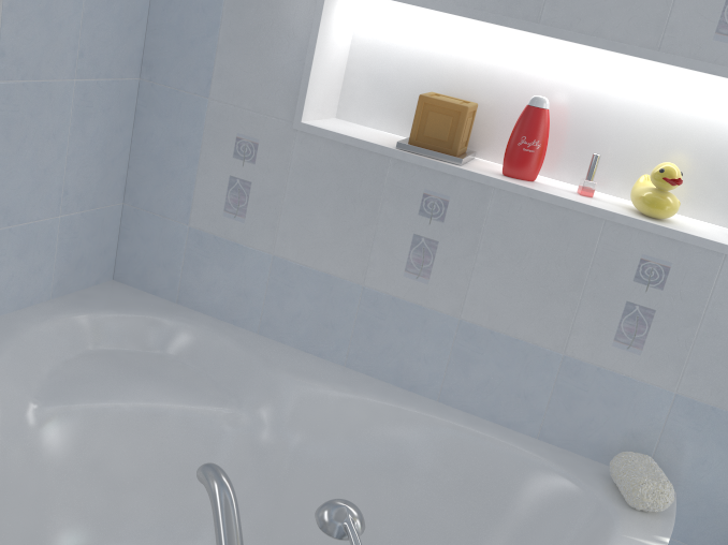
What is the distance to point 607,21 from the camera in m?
1.99

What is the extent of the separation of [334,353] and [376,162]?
493 mm

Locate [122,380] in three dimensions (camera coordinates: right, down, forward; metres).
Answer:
(-0.57, 0.26, 2.24)

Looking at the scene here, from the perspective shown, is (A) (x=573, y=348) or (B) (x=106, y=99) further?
(B) (x=106, y=99)

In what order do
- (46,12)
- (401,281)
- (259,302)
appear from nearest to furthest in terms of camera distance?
(46,12) < (401,281) < (259,302)

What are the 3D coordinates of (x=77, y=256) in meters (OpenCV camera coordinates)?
(-0.73, -0.04, 2.43)

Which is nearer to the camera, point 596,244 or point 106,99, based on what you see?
point 596,244

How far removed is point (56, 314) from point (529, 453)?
1179mm

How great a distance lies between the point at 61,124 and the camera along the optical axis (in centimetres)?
223

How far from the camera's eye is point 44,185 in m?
2.23

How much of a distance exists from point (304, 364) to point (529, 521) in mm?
656

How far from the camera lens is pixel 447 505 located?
2.19 m

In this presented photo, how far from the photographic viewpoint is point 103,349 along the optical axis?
7.79 feet

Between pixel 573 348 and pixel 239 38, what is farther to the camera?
pixel 239 38

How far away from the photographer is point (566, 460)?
214cm

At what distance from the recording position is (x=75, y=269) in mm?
2442

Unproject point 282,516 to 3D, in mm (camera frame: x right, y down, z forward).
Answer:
(-187, 565, 2176)

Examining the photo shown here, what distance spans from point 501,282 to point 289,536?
0.76 meters

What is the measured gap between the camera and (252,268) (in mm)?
2430

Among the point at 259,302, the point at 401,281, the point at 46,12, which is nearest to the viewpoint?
the point at 46,12

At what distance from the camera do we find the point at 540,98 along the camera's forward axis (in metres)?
2.14

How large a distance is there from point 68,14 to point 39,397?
0.85 m

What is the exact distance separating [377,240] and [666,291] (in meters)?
0.67
